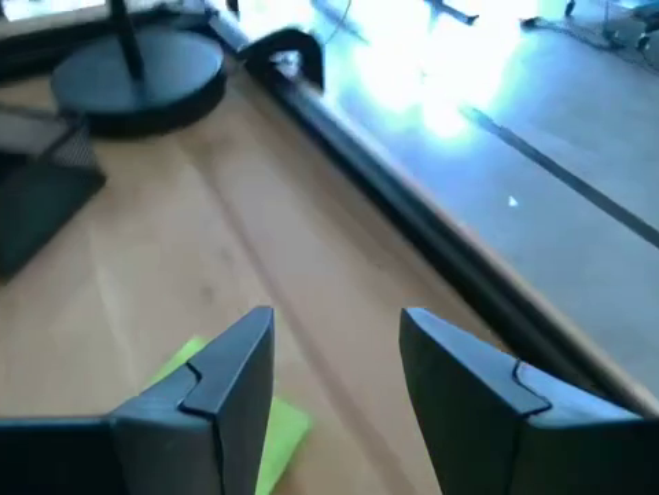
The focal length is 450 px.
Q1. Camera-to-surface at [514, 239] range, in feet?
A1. About 5.2 ft.

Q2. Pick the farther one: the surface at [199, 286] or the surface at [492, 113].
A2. The surface at [492, 113].

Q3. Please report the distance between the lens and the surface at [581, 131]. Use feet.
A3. About 6.8 ft.

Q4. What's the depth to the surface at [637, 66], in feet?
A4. About 8.4 ft.

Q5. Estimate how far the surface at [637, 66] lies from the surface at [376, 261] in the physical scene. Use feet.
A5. About 9.8 ft.

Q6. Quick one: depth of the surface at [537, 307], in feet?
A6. About 0.8 ft.

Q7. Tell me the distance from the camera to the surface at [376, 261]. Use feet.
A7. About 0.9 ft.

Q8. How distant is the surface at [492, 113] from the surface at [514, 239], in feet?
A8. About 2.7 ft.

